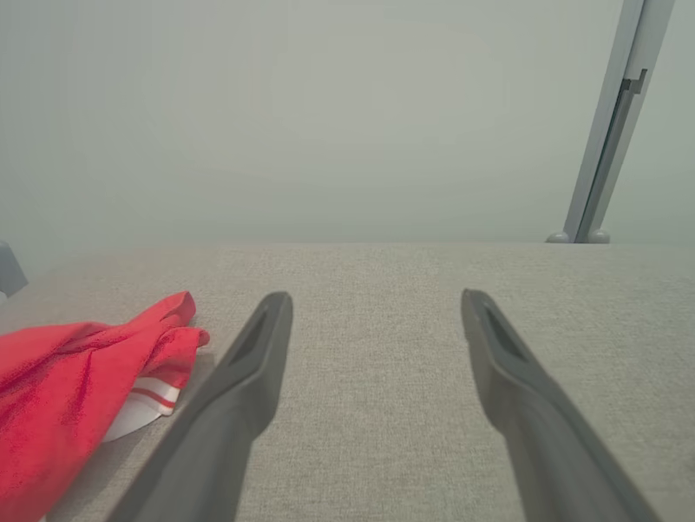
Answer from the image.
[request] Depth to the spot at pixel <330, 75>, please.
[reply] 60.3 cm
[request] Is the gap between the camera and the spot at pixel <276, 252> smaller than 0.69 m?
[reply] yes
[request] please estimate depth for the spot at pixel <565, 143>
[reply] 64.1 cm
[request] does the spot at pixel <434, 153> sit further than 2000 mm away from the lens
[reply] no
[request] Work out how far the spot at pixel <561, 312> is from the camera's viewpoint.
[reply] 30.9 cm
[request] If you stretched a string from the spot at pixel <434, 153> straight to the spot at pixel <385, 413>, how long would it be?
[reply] 49.9 cm
